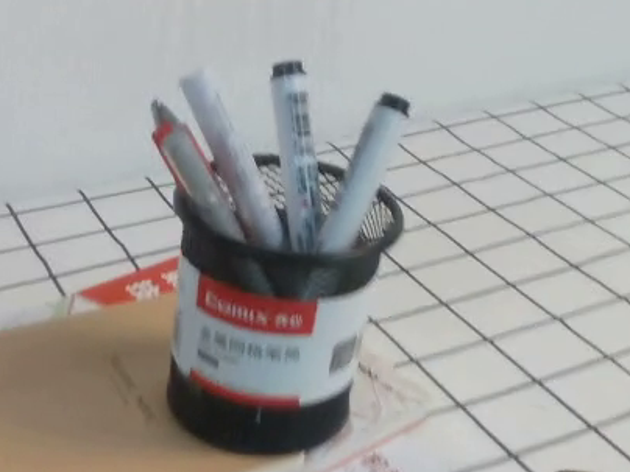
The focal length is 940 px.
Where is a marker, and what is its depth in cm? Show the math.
Location: (289, 81)
Opposite edges: (286, 61), (308, 251)
Apparent size = √((308 − 286)² + (251 − 61)²) = 191 px
Real size ≈ 6.8 cm
Distance = focal length × real size / apparent size = 940 × 6.8 / 191 = 33.5 cm
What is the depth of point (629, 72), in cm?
78.1
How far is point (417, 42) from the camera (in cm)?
66.0
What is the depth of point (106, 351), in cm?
42.7
